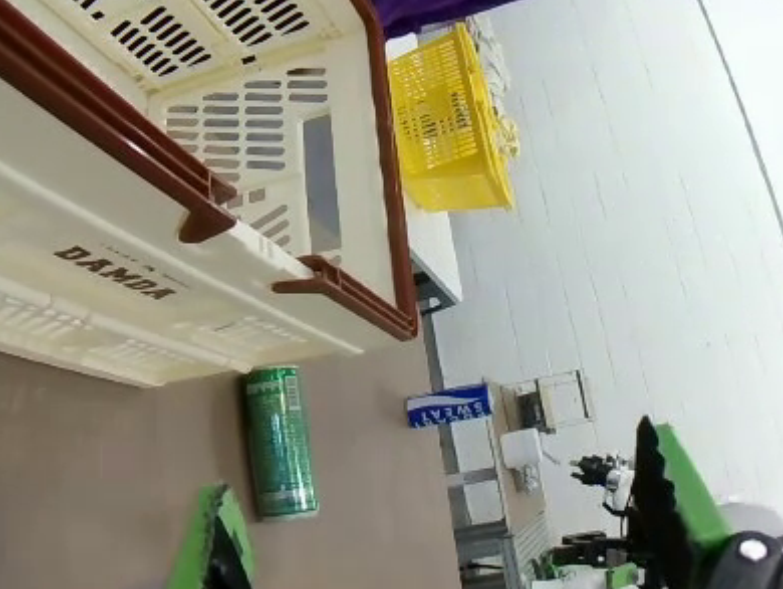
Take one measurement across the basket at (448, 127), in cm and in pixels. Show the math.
Physical size ≈ 35.2 cm
Edge pixels: (436, 39), (462, 207)
Apparent size = √((462 − 436)² + (207 − 39)²) = 170 px
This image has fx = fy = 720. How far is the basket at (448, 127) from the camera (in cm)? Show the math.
Distance = focal length × physical size / apparent size = 720 × 35.2 / 170 = 149.1 cm
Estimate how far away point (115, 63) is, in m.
0.48
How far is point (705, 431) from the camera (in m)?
3.83
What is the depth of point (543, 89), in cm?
462.0
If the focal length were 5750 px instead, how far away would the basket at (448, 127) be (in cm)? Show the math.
Distance = focal length × physical size / apparent size = 5750 × 35.2 / 170 = 1190.6 cm
